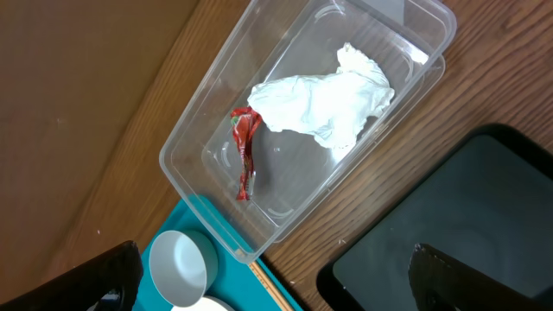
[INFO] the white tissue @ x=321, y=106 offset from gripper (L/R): right by 5.5 cm
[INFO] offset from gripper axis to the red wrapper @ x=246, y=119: left by 4.1 cm, then down by 4.9 cm
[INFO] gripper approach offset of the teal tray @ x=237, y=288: 24.4 cm
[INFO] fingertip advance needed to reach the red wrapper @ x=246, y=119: 30.9 cm
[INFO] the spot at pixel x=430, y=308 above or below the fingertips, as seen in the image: below
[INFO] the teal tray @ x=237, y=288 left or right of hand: left
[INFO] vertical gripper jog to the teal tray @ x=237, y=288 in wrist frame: down by 30.7 cm
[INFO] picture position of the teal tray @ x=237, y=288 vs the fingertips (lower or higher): lower
